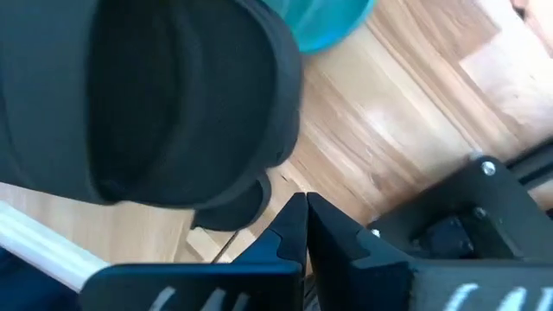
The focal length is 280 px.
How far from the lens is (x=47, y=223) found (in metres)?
0.190

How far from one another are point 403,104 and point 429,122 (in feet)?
0.085

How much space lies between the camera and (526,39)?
0.200m

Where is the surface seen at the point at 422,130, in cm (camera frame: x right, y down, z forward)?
(12.1, -2.2, 24.0)

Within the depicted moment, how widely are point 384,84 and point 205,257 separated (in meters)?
0.299

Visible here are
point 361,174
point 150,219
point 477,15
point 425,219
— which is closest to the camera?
point 150,219

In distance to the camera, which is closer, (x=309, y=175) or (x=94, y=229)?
(x=94, y=229)

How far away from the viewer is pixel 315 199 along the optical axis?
0.097 metres

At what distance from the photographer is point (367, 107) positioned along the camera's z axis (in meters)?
0.247

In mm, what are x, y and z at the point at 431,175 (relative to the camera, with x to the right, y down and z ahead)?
(134, 18, 249)

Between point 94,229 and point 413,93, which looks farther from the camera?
point 413,93

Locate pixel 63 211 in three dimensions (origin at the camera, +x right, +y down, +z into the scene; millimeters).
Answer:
(-143, 36, 182)

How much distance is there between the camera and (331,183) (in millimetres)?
280

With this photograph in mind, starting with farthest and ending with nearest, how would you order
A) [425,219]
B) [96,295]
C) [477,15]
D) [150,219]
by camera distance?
[425,219] > [477,15] > [150,219] > [96,295]

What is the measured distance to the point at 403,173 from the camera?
0.839 feet

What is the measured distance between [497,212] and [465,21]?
5.88 inches

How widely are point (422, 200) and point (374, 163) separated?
0.169ft

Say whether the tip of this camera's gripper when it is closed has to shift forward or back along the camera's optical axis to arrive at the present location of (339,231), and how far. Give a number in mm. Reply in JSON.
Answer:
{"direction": "back", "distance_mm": 37}

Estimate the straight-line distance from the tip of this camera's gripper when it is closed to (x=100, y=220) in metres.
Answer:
0.144

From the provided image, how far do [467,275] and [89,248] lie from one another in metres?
0.220

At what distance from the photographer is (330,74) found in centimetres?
24.7

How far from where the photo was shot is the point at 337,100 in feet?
0.828

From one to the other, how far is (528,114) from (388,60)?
0.113m

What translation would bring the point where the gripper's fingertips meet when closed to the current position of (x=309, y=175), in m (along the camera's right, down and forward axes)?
(0.018, 0.001, 0.175)

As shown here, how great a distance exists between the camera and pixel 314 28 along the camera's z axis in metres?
0.227

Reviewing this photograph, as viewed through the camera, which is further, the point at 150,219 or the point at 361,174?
the point at 361,174

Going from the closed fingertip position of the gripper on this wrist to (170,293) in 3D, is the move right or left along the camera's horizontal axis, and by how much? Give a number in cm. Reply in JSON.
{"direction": "left", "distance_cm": 2.5}
